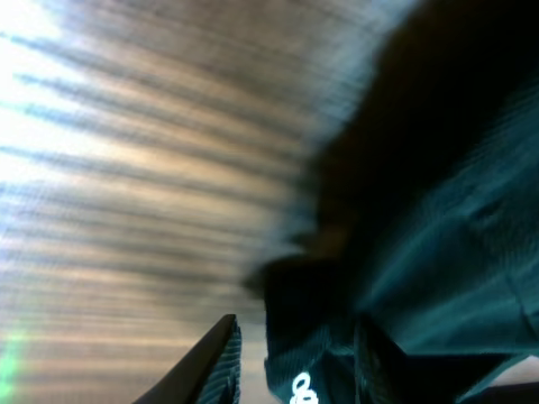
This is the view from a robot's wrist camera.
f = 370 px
Operator: Please state the horizontal and vertical adjustment that aligns the gripper's axis with the dark garment at (530, 256). Measure in inches. No need to be exact. Say it as you would aloud.
Robot: Right: two inches, up: one inch
